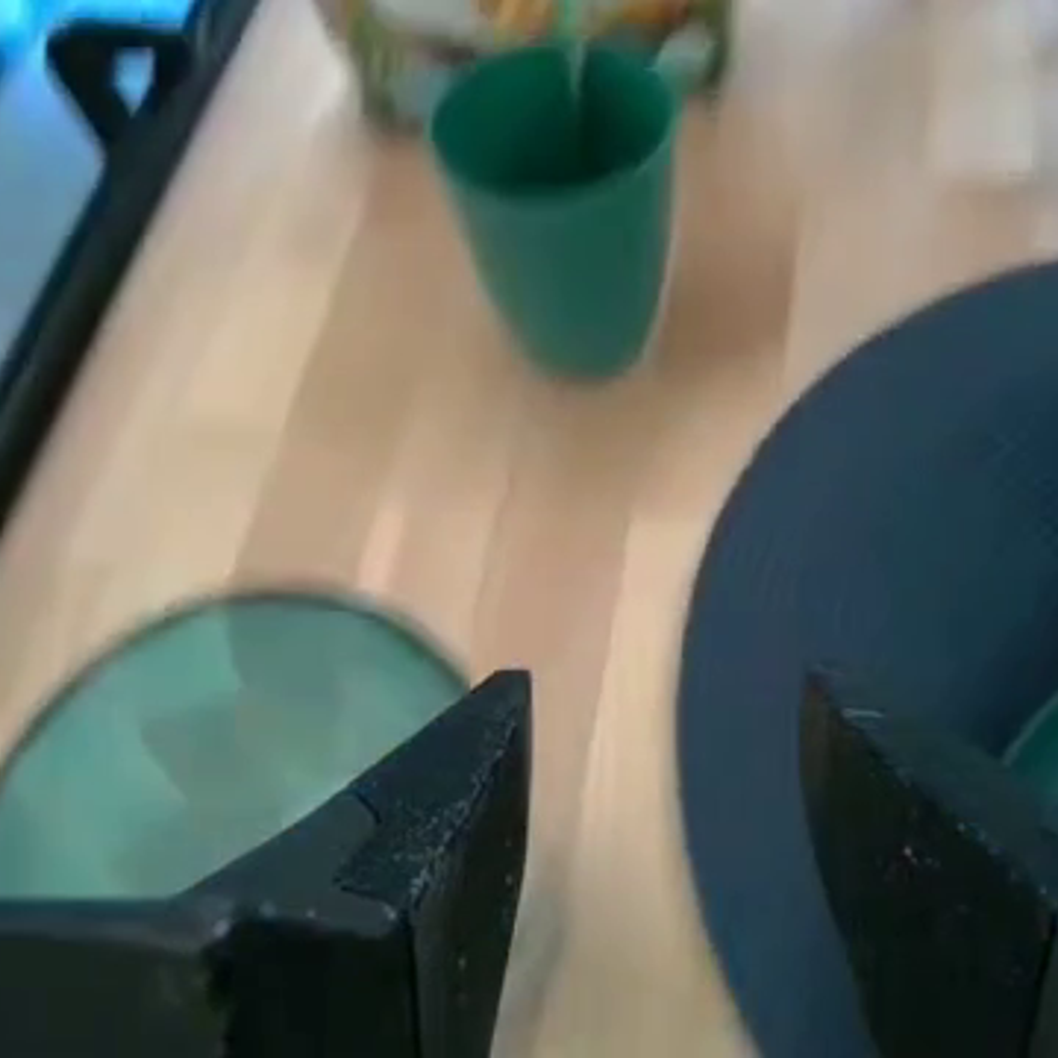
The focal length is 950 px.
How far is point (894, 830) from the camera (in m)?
0.079
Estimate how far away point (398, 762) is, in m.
0.080
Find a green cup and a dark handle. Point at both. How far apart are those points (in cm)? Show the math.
Green cup: pixel (553, 157), depth ≈ 33.9 cm
Dark handle: pixel (89, 42), depth ≈ 44.7 cm
Difference across the image ≈ 24.4 cm
Depth difference = 44.7 - 33.9 = 10.8 cm
Total distance = √(difference across the image² + depth difference²) = √(24.4² + 10.8²) = 26.7 cm
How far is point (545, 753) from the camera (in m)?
0.306
